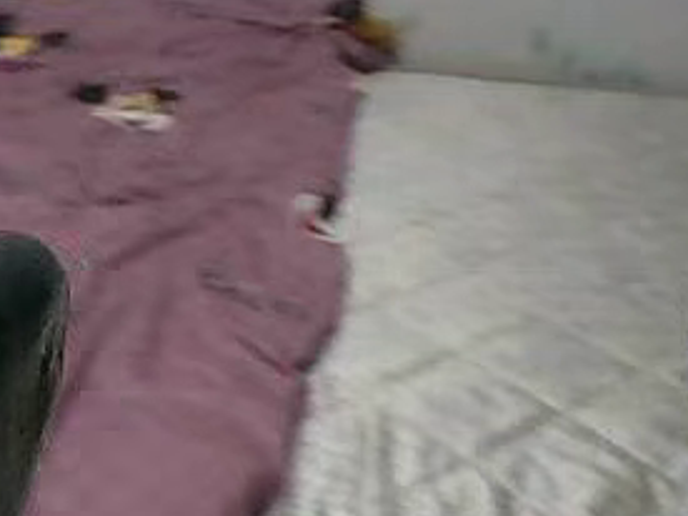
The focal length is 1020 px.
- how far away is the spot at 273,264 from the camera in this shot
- 85.1 centimeters
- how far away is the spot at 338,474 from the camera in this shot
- 64.3 centimeters
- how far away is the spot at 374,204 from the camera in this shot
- 100.7 centimeters
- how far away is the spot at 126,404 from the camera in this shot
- 65.6 centimeters
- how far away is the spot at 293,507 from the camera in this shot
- 61.4 centimeters
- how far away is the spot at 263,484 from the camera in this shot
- 60.6 centimeters
